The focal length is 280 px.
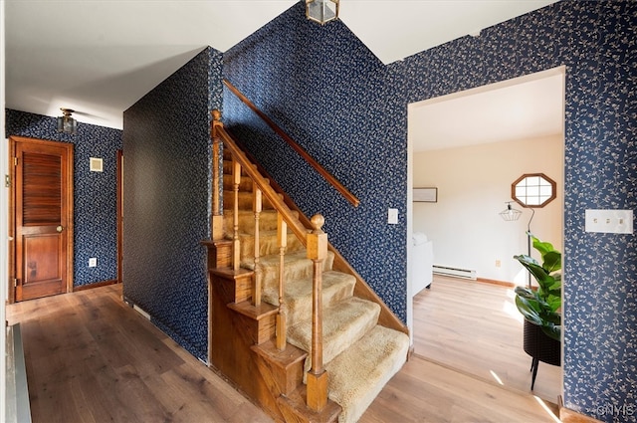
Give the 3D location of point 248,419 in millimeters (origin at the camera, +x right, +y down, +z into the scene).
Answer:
(-402, 1190, 1592)

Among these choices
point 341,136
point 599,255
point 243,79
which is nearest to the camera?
point 599,255

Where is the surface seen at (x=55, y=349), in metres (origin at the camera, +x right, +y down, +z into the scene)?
(-2.16, 1.14, 2.28)

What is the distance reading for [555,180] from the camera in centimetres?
424

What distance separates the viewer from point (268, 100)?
329 centimetres

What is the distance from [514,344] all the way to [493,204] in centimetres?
283

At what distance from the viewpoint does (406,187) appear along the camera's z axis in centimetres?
216

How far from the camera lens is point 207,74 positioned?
212cm

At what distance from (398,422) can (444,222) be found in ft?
13.8

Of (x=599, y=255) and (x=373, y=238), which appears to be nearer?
(x=599, y=255)

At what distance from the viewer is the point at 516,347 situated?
2.45 m

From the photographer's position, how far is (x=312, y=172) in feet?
9.31

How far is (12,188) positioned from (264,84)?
10.7ft

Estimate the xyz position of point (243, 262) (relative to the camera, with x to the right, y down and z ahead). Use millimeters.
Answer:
(-555, 375, 2053)

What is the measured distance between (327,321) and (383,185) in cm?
115

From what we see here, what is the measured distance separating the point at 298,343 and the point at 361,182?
54.6 inches

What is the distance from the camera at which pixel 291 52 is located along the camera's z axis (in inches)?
120

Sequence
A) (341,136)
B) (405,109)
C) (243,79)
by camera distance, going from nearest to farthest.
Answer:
(405,109)
(341,136)
(243,79)

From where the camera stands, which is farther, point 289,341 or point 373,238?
point 373,238

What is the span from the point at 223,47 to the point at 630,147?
261 cm

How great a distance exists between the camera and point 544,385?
6.41 ft

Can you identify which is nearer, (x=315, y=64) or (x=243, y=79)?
(x=315, y=64)

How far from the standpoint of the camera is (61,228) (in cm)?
370
